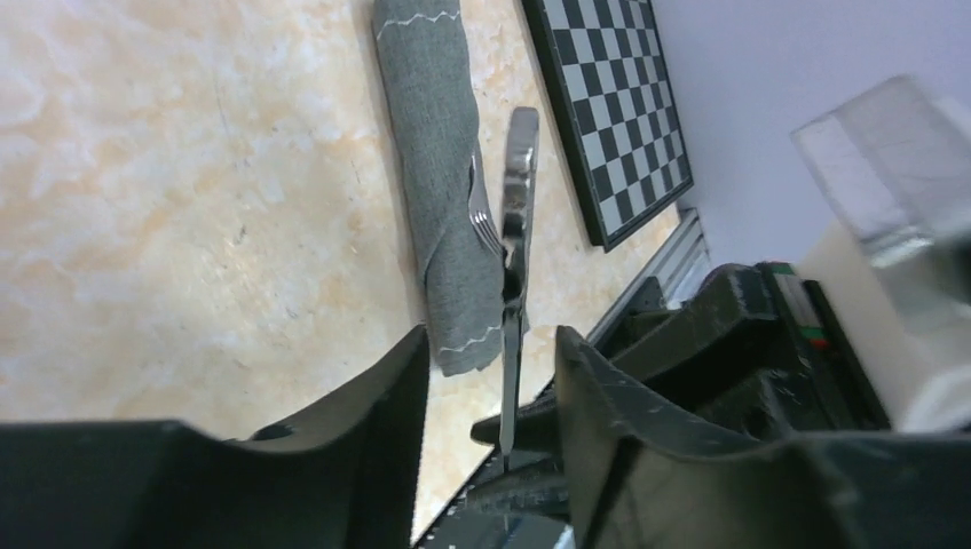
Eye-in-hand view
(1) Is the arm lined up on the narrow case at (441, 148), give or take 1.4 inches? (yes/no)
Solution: no
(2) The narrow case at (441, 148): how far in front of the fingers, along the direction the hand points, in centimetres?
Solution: about 20.5 centimetres
